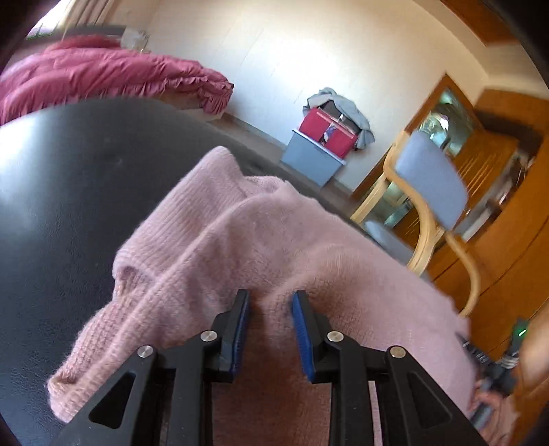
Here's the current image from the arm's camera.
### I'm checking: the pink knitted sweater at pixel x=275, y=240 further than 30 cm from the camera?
No

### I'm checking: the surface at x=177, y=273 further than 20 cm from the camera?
No

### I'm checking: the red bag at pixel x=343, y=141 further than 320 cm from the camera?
No

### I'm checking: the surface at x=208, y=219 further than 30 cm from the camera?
No

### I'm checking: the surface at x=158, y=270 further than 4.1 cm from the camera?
Yes

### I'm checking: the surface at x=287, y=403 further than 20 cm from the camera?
No

